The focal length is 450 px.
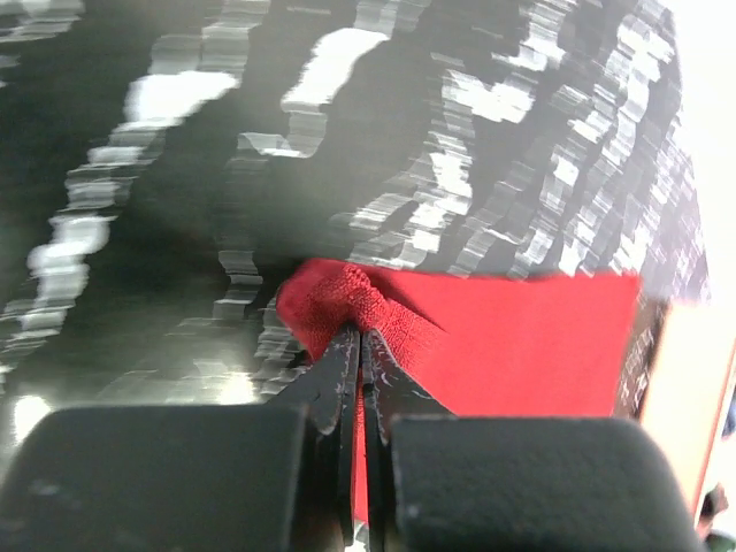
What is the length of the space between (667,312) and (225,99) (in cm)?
61.2

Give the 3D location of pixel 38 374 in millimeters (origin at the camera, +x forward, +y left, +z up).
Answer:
(128, 96, -27)

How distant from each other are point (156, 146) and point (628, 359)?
52.3cm

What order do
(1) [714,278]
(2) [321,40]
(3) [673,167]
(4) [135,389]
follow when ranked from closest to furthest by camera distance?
(4) [135,389]
(2) [321,40]
(3) [673,167]
(1) [714,278]

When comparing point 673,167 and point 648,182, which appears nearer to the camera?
point 648,182

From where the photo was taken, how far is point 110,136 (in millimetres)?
129

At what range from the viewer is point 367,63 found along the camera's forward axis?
0.607ft

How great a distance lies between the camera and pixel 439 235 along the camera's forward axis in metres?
0.24

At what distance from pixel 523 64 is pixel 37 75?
239 millimetres

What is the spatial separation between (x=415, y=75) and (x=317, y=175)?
7.1 cm

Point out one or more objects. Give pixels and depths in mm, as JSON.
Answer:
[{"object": "cloth", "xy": [518, 345], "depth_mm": 314}]

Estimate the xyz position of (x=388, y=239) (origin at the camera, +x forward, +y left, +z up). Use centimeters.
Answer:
(21.2, -0.9, 1.9)

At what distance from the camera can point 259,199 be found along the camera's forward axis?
0.539 ft

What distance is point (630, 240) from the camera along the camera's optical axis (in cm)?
43.6

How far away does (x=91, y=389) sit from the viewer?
0.14 meters

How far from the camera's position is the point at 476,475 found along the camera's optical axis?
44mm

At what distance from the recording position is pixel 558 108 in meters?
0.30

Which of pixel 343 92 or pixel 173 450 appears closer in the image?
pixel 173 450
